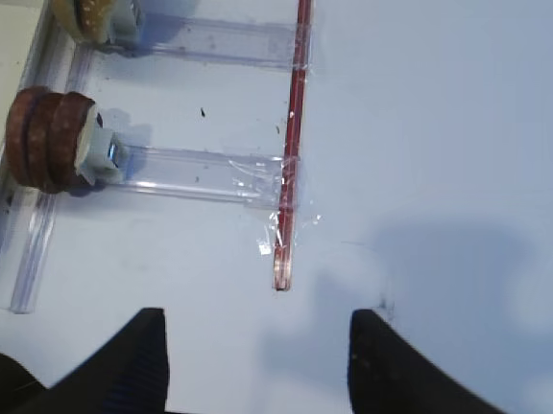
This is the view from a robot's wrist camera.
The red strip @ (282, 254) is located 7.9 inches from the end effector's fingertips.
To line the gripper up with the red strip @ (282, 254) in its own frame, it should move 0.7 inches to the right and 2.7 inches down.
